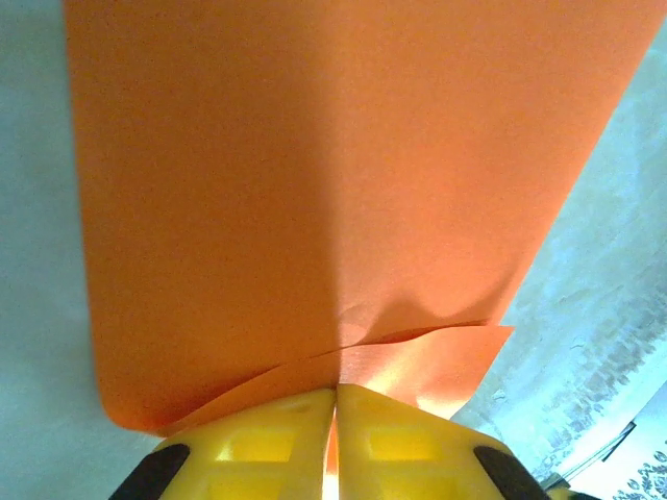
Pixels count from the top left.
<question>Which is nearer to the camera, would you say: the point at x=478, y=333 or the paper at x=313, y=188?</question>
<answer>The paper at x=313, y=188, by the look of it.</answer>
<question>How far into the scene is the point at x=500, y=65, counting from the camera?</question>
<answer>Close to 6.6 cm.</answer>
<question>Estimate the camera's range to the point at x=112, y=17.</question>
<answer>About 3.7 cm.</answer>
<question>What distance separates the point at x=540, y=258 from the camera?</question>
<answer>Estimated at 11.5 cm.</answer>
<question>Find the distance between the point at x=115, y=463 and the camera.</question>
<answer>Estimated at 6.7 cm.</answer>
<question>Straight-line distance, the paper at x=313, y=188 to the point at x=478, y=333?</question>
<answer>About 7.7 cm, straight-line.</answer>
